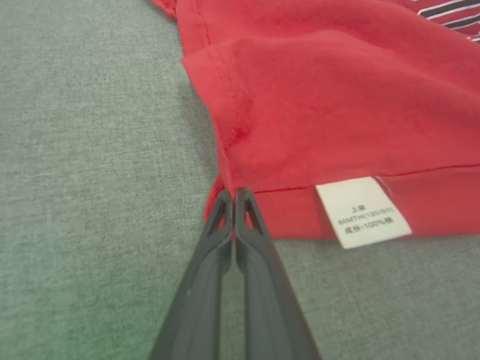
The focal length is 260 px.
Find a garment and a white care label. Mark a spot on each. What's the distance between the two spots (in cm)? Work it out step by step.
Garment: pixel (396, 84), depth ~ 13.0 cm
White care label: pixel (368, 221), depth ~ 10.6 cm
Gap in the image plane ~ 7.4 cm
Depth gap = 13.0 - 10.6 = 2.4 cm
Distance = sqrt(gap in the image plane**2 + depth gap**2) = sqrt(7.4**2 + 2.4**2) = 7.8 cm
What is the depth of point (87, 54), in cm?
14.0
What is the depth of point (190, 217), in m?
0.106
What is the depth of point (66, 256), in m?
0.093
